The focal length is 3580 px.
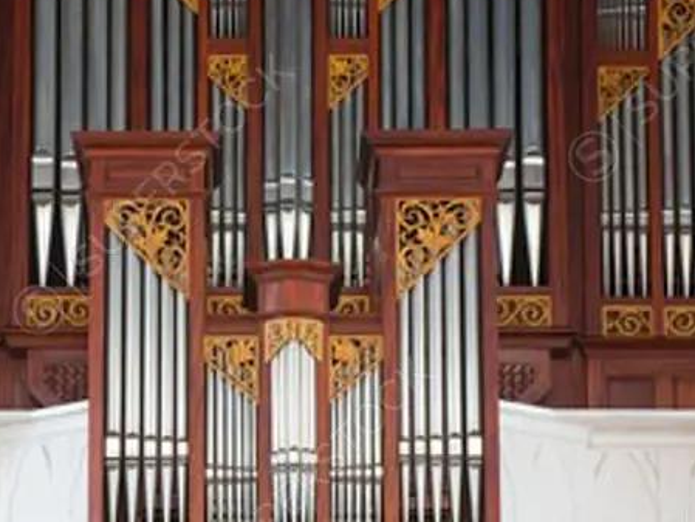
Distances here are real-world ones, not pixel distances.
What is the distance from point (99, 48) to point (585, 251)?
9.43ft

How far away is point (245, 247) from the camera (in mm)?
19103

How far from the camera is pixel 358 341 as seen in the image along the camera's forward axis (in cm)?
1683

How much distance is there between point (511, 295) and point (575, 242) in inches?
28.9

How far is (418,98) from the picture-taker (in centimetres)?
1944

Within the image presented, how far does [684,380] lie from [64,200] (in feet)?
11.4

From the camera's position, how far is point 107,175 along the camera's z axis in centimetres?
1698

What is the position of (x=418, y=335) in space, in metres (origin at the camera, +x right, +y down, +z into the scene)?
(0.34, 0.35, 16.89)

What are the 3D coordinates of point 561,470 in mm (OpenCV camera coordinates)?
(1040, 1017, 17464)

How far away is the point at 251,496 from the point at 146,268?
121 centimetres

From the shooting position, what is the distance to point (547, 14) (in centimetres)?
1967

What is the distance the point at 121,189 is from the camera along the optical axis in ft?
55.7

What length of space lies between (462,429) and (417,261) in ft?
2.74

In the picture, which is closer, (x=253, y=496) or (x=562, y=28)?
(x=253, y=496)

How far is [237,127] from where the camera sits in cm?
1936

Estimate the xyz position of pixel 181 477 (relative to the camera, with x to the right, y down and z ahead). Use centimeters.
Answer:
(-77, 101, 1675)

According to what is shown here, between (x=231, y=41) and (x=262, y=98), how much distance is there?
375mm

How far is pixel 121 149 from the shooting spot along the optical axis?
1695 centimetres

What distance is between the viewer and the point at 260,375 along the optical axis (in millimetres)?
16766
